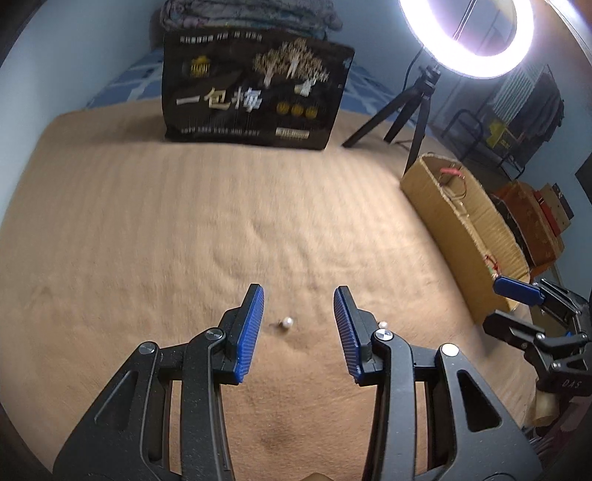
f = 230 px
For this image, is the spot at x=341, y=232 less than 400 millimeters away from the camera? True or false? True.
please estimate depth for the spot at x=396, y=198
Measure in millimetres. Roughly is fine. About 319 millimeters.
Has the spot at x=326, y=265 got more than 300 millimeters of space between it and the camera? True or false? False.
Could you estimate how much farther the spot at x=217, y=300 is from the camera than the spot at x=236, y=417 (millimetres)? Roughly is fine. About 50 millimeters.
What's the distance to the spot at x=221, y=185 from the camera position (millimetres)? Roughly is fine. About 244 millimeters.
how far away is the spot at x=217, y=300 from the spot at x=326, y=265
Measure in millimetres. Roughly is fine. About 109 millimeters.
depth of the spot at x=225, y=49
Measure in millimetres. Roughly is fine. About 194 millimeters.
